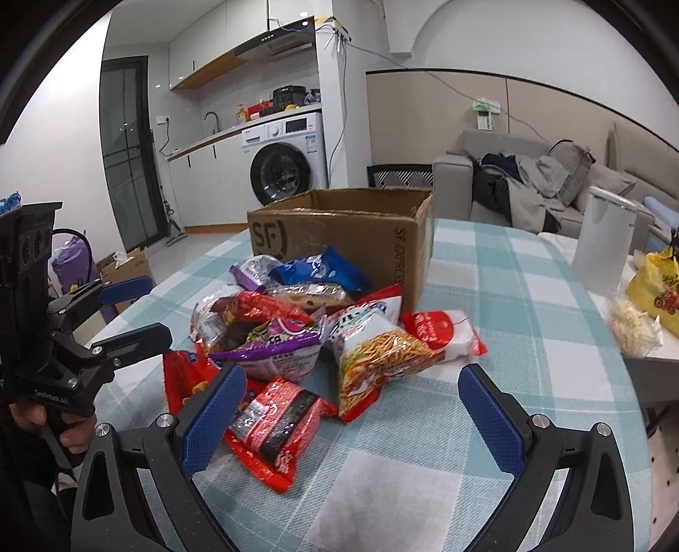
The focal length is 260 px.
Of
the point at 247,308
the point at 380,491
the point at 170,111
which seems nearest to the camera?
the point at 380,491

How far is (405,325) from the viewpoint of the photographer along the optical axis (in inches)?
9.23

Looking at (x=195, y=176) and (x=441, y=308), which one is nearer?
(x=441, y=308)

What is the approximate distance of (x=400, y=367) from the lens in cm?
17.9

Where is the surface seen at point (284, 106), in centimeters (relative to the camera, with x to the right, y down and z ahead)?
(-53.0, -147.6, 161.5)

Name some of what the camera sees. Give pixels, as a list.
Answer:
- yellow bag (657, 289)
- white canister (602, 246)

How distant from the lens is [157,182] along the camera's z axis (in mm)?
2064

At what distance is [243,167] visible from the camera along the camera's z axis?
1828 millimetres

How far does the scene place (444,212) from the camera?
4.113 ft

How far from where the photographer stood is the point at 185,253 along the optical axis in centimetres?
202.2

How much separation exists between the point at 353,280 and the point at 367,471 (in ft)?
0.54

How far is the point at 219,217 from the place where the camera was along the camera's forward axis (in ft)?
7.34

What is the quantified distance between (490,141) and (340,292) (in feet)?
6.31

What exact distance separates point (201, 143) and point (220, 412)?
103.98 inches

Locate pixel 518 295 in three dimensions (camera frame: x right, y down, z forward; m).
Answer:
(0.217, 0.002, 0.290)

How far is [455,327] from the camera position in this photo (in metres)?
0.22

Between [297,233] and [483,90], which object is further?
[483,90]

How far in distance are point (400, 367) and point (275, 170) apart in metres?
1.92
